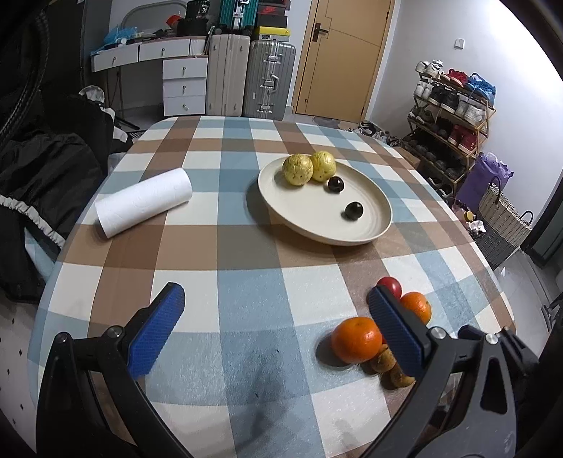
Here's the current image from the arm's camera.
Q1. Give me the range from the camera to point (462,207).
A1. I'd estimate 36.0 inches.

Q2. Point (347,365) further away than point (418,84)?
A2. nope

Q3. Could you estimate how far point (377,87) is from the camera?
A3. Maybe 98.6 inches.

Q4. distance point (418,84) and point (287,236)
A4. I get 85.4 inches.

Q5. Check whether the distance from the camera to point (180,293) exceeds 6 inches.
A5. nope

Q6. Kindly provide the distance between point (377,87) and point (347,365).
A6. About 135.2 inches.

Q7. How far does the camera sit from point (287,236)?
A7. Estimated at 12.2 inches.

